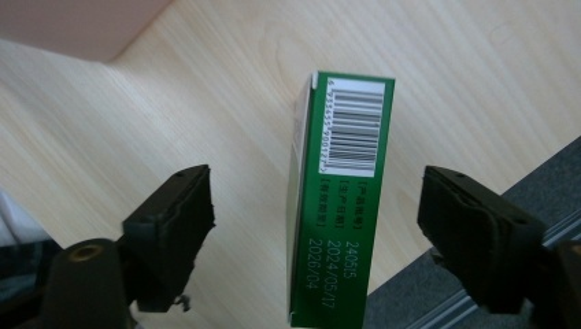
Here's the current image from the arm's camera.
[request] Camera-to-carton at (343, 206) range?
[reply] 0.105 metres.
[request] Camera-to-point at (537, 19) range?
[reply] 0.224 metres.
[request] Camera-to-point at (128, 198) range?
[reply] 0.250 metres.
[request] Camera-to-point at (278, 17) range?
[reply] 0.226 metres.
